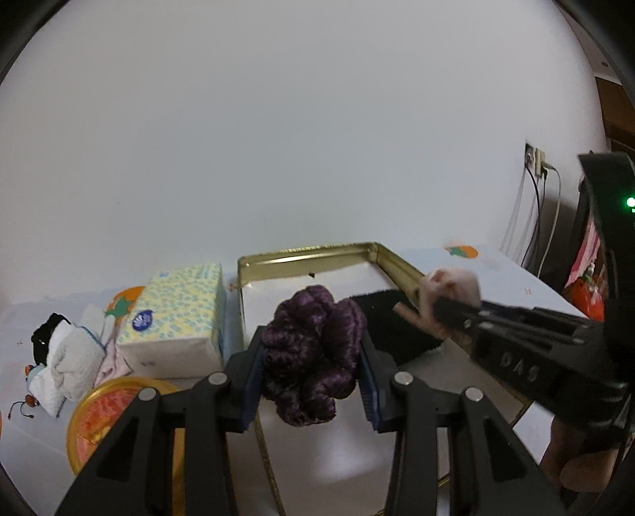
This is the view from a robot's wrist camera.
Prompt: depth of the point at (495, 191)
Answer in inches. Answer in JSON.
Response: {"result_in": 17.0}

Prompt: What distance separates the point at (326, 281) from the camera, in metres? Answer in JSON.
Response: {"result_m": 0.330}

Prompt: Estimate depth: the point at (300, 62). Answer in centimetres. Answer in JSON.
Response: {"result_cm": 23.9}

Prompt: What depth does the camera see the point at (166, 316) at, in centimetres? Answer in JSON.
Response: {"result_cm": 18.8}

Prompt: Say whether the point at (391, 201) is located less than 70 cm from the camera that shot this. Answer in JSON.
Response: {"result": true}

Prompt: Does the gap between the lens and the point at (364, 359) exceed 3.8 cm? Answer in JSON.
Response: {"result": true}

